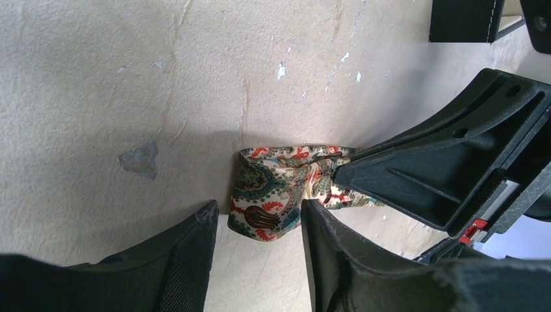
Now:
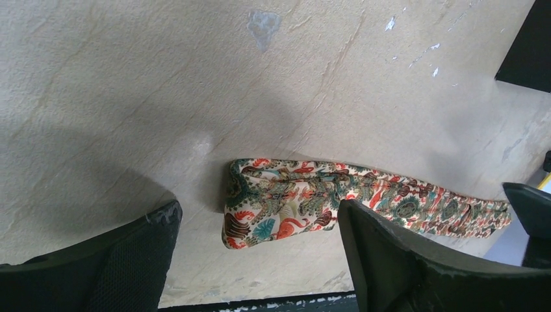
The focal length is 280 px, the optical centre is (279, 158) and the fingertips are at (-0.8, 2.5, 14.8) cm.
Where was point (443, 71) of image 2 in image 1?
[367, 71]
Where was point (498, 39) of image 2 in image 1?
[413, 8]
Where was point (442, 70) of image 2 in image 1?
[365, 70]
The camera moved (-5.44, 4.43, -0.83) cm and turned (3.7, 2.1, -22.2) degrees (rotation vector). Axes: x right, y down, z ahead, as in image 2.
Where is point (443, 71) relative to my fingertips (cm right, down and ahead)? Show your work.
Same point in image 1: (367, 71)
Lens distortion: small
Without the rotation = (367, 71) rotated by (-3.7, -2.1, 22.2) degrees = (377, 127)
Parallax in x = 377 - 443 = -66 px
Pixels from centre = 377 - 279 = 98 px
Depth = (focal length * move right - pixels from centre * move ahead) / parallax = (280 * (-5.44) - 98 * (-0.83)) / (-66) = (-1523.2 - (-81.34)) / (-66) = -1441.86 / (-66) = 21.8 cm
Right of the camera = (x - centre x) * depth / focal length = (443 - 279) * 21.8 / 280 = 12.8 cm
Down from the camera = (y - centre y) * depth / focal length = (71 - 158) * 21.8 / 280 = -6.8 cm
From the fingertips = (right, down, depth) - fingertips = (12.8, -6.8, 21.8) - (-0.8, 2.5, 14.8) = (13.6, -9.3, 7.0) cm
If I closed now, would that point be between the fingertips? no
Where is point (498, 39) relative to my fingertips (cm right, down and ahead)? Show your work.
Same point in image 1: (413, 8)
Lens distortion: small
Without the rotation = (413, 8) rotated by (-3.7, -2.1, 22.2) degrees = (439, 89)
Parallax in x = 439 - 498 = -59 px
Pixels from centre = 439 - 279 = 160 px
Depth = (focal length * move right - pixels from centre * move ahead) / parallax = (280 * (-5.44) - 160 * (-0.83)) / (-59) = (-1523.2 - (-132.8)) / (-59) = -1390.4 / (-59) = 23.6 cm
Right of the camera ≈ 18.7 cm
Down from the camera ≈ -10.2 cm
From the fingertips = (right, down, depth) - fingertips = (18.7, -10.2, 23.6) - (-0.8, 2.5, 14.8) = (19.5, -12.7, 8.8) cm
If I closed now, would that point be between the fingertips? no
